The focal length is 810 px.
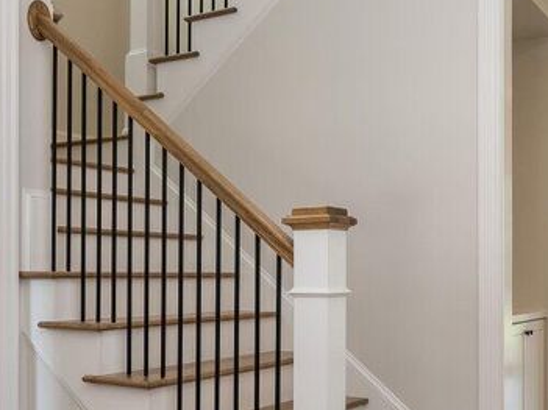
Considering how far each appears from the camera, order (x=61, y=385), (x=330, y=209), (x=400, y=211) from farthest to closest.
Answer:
(x=400, y=211)
(x=61, y=385)
(x=330, y=209)

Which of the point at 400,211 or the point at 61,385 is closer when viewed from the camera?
the point at 61,385

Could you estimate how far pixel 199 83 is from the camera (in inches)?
162

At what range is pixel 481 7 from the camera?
129 inches

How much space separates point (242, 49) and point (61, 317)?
166cm

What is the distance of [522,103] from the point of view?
485 cm

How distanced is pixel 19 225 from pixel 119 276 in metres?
0.43

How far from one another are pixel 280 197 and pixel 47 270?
3.97ft

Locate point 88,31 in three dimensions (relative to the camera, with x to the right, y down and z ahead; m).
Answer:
(-1.16, -1.08, 5.14)

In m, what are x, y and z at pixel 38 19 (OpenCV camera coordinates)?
(-0.88, -0.69, 3.06)

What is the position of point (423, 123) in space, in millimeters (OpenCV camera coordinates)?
(621, -334, 3398)

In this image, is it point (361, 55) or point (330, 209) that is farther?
point (361, 55)

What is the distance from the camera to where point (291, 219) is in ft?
7.71

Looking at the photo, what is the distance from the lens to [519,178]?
4810 millimetres

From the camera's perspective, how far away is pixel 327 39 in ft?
12.2

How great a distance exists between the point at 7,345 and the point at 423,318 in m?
1.64

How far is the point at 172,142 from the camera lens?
271cm

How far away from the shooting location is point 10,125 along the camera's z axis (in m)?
2.97

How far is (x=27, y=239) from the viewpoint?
3006 millimetres

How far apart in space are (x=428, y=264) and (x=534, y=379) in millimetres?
1553

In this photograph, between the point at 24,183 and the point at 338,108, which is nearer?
the point at 24,183

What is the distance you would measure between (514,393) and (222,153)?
6.23 ft

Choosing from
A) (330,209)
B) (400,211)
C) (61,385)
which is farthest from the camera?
(400,211)
